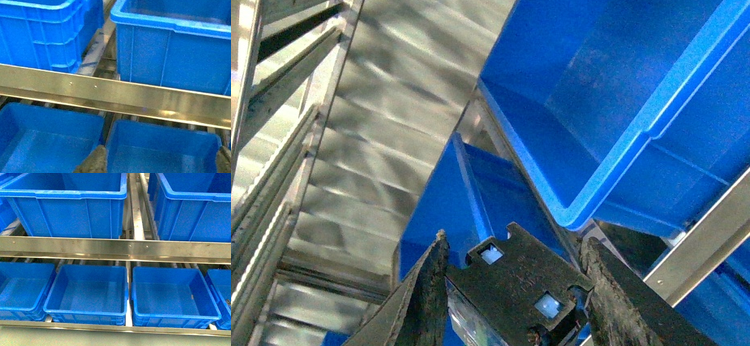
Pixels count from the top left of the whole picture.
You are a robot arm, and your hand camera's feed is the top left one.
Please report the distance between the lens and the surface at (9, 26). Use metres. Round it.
Looks like 0.51 metres.
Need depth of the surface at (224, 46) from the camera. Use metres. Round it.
Depth: 0.43 metres.
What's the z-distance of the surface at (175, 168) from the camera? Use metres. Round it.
Approximately 0.88 metres.
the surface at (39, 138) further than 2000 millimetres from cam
no
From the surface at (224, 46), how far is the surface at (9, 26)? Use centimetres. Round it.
Estimated: 43 centimetres.
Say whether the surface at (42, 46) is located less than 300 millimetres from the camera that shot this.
no
